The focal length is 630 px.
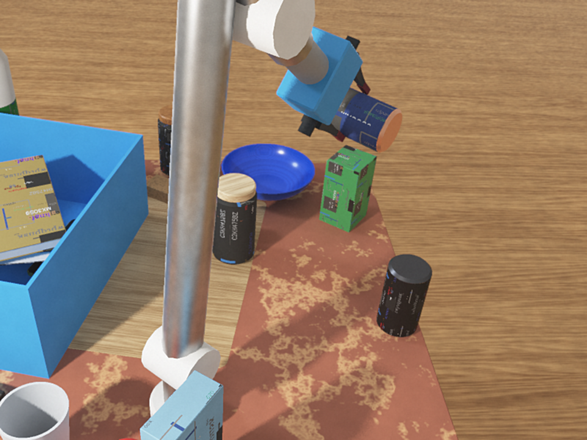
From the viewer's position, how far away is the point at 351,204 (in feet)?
3.798

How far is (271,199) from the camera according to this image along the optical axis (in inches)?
47.99

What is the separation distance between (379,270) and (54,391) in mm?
581

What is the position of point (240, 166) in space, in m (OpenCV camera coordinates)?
(-0.111, -0.111, 1.317)

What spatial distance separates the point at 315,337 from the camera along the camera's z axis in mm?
975

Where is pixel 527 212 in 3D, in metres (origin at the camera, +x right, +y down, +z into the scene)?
(0.924, -0.030, 2.482)

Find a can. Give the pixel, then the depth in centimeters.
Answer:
(367, 120), 85.6 centimeters

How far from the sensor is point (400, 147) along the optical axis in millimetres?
2821

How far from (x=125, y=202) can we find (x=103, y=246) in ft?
0.321

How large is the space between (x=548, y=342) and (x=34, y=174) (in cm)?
156.8

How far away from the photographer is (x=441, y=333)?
6.294 feet

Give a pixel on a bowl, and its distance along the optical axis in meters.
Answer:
(271, 169), 1.338 meters

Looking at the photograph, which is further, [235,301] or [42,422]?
[235,301]

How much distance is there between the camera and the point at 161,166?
4.245ft

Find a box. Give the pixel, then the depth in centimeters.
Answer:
[347, 188], 114.4 centimeters

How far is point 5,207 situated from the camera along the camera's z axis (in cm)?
95.9

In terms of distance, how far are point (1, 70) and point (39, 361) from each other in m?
0.567

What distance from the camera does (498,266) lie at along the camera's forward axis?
7.209ft

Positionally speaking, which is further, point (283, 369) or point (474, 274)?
point (474, 274)

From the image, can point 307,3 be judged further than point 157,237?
No
